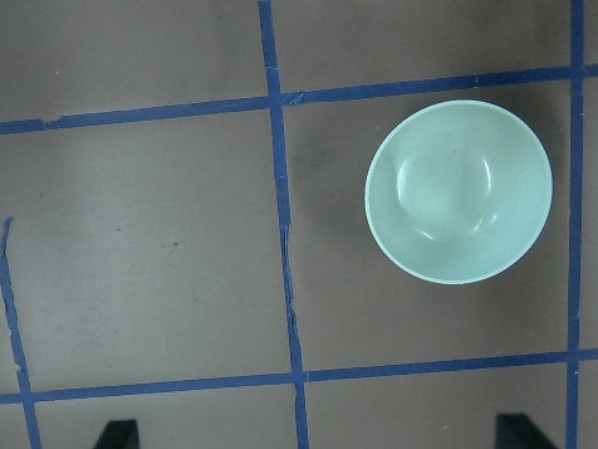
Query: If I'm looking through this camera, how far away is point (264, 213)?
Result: The depth is 486 mm.
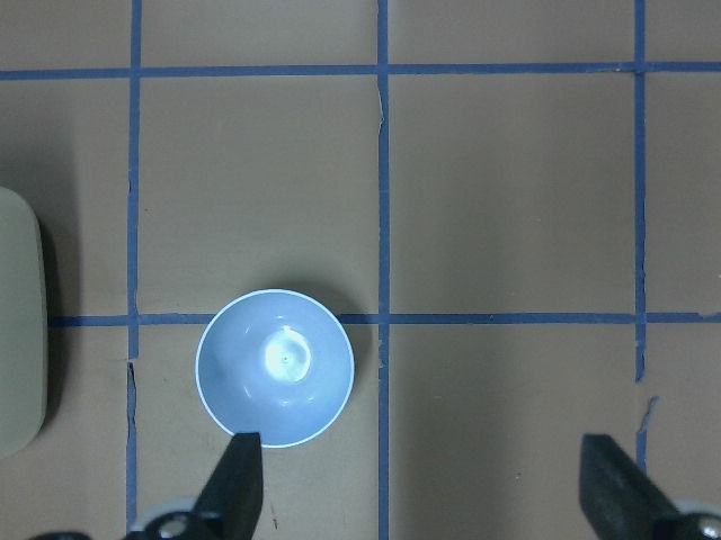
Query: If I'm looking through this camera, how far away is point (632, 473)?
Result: The depth is 122 mm.
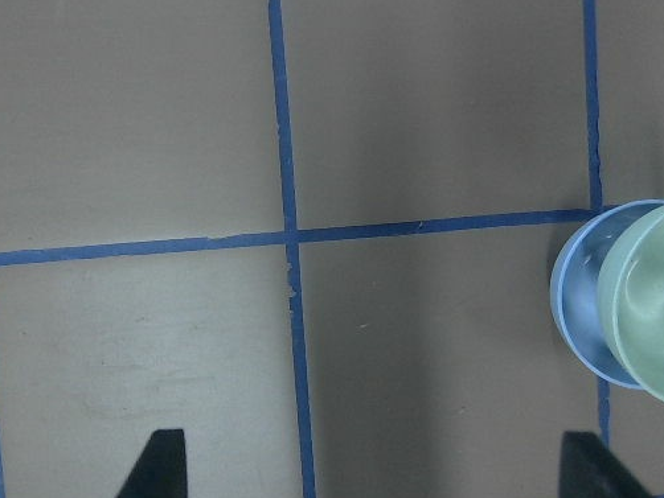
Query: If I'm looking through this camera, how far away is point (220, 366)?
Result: The depth is 480 mm.
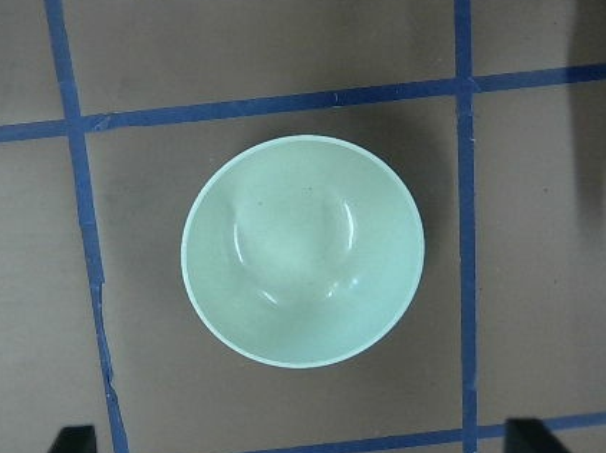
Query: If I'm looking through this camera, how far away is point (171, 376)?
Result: The depth is 442 mm.
